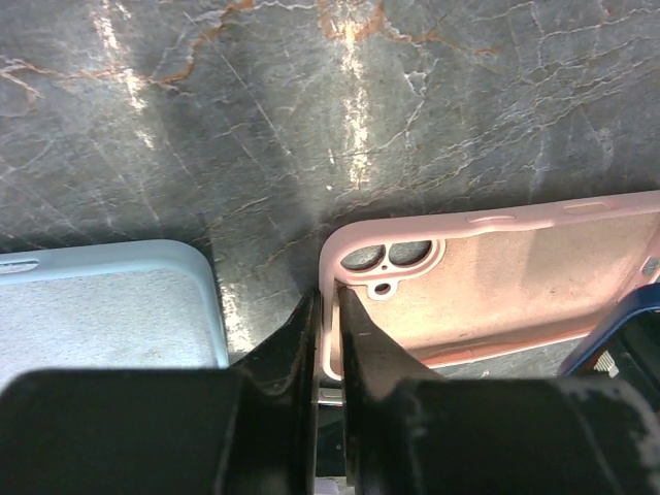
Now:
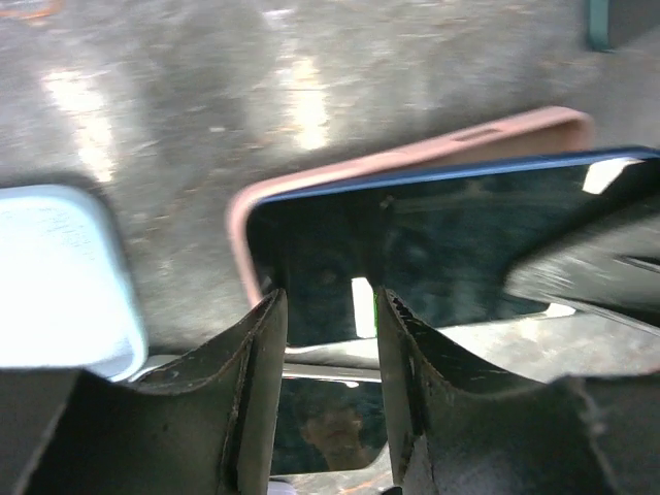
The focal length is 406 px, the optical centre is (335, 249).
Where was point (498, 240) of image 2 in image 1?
moved
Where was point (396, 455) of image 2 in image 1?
on the gripper
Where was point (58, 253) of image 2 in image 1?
[158, 295]
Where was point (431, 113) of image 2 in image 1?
[545, 172]
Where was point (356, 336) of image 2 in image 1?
hidden
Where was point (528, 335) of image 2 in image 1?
hidden
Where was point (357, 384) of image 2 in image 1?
hidden
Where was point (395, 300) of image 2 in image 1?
on the gripper
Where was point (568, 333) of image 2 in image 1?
hidden
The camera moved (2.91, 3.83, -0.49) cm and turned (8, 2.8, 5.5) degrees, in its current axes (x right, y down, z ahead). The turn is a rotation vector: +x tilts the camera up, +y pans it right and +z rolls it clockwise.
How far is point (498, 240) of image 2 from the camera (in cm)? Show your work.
Match in image 1: it moved, so can't triangulate
Depth ≈ 14.5 cm
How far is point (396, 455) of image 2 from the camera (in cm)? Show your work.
Match in image 1: it moves with the camera, so can't triangulate
Depth ≈ 9.7 cm
